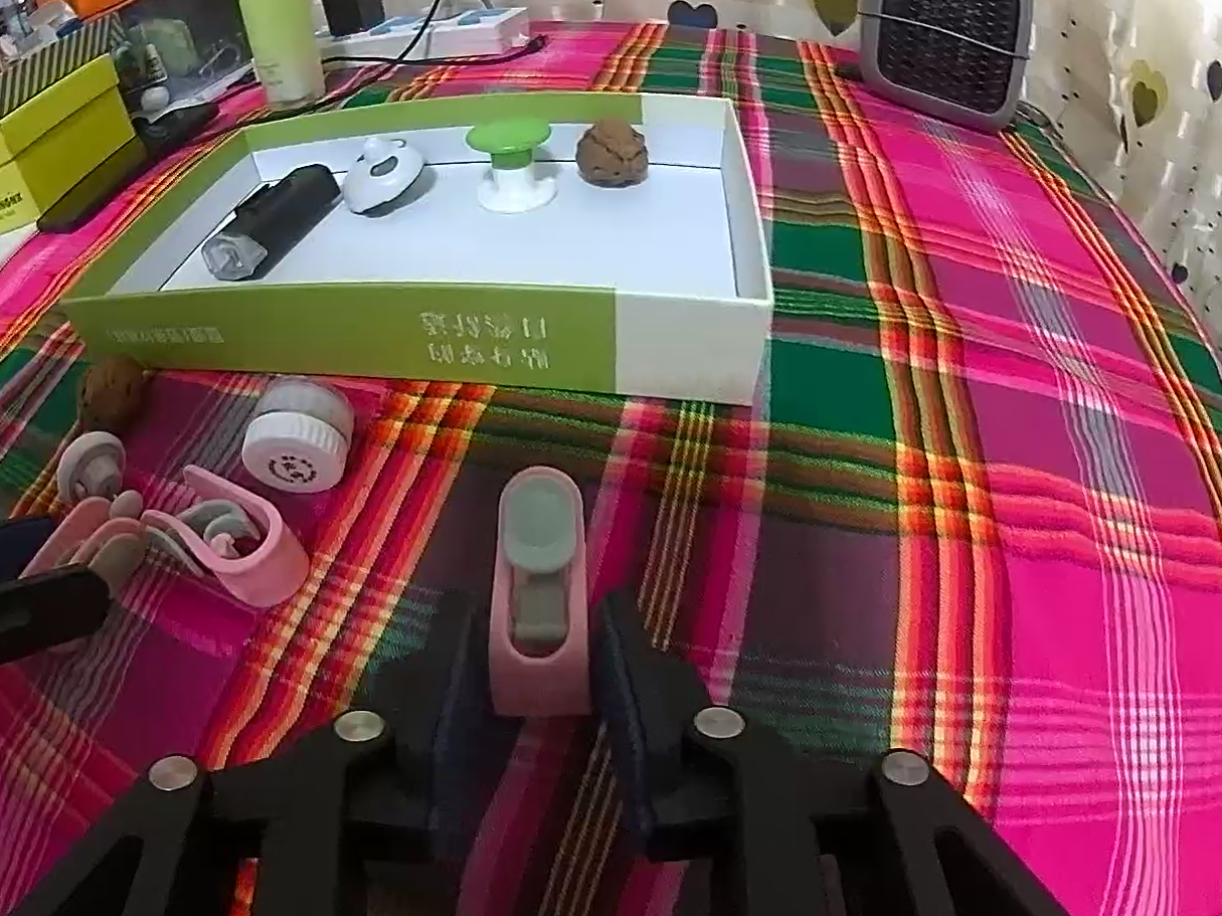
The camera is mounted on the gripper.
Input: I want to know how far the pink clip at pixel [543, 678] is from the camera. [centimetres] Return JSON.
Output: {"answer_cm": 10.6}
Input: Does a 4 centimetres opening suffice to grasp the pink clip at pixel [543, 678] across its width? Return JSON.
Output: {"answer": true}
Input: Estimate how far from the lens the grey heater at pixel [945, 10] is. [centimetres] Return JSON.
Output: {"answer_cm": 24.2}
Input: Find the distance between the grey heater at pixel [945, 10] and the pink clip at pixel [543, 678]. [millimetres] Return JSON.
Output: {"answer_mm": 425}
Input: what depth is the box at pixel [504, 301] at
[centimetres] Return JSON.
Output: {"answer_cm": 14.7}
